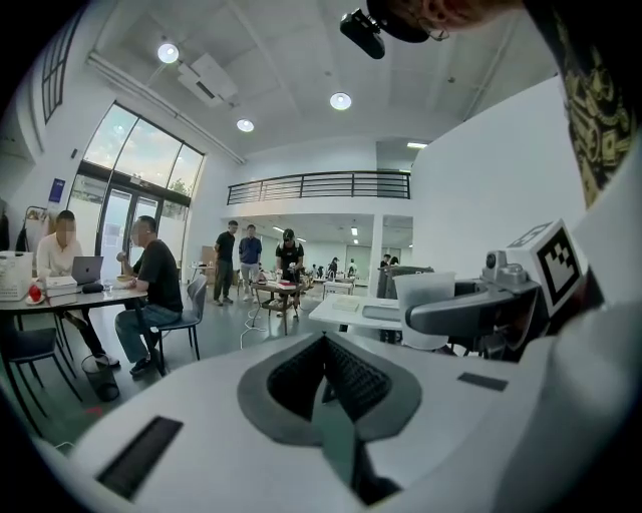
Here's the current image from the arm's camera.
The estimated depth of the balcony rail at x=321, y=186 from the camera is 4.2 m.
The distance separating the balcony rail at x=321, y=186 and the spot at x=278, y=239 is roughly 4.2 m.
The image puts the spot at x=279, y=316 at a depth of 2.6 m.
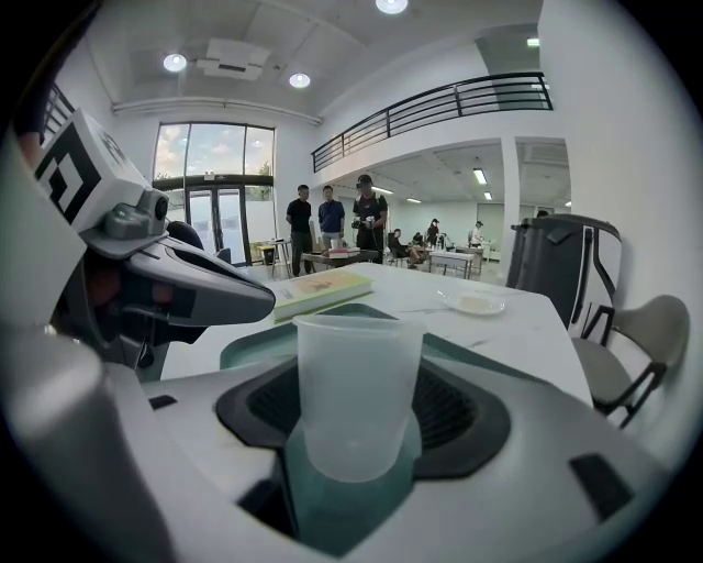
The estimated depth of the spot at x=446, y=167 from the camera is 3.2 m.
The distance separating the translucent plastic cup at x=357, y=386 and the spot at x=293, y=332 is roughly 0.2 m.
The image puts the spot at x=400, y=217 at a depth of 6.2 m.
